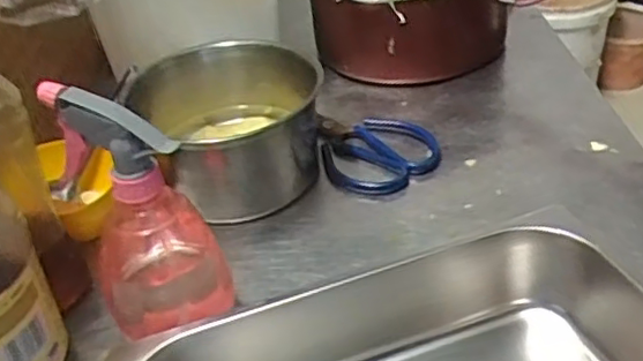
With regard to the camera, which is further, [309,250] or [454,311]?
[309,250]

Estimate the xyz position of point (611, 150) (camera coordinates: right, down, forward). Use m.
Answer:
(0.258, -0.027, 0.644)

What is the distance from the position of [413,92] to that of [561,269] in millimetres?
318

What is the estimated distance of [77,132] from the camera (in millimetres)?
448

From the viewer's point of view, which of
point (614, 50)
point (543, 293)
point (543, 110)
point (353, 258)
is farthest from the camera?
point (614, 50)

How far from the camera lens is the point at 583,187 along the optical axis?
1.963 ft

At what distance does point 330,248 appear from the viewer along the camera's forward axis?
58.6 centimetres

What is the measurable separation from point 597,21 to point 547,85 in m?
1.264

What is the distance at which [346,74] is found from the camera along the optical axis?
799 mm

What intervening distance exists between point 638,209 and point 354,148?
25.2 centimetres

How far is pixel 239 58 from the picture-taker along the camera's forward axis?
0.701 meters

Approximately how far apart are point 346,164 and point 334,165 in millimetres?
12

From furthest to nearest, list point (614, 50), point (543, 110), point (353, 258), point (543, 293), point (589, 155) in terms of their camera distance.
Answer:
point (614, 50), point (543, 110), point (589, 155), point (353, 258), point (543, 293)

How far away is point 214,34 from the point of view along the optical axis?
27.60 inches

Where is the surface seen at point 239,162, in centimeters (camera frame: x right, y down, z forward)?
(-6.6, -1.5, 58.0)

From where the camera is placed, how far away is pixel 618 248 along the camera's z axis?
0.543 m

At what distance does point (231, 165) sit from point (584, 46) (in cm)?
158.7

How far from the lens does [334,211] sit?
2.049ft

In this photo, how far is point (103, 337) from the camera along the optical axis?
530 millimetres

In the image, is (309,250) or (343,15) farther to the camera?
(343,15)

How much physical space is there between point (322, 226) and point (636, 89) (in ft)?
5.932

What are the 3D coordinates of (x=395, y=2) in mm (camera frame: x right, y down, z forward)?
(72, -174, 709)

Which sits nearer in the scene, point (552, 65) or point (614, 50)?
point (552, 65)
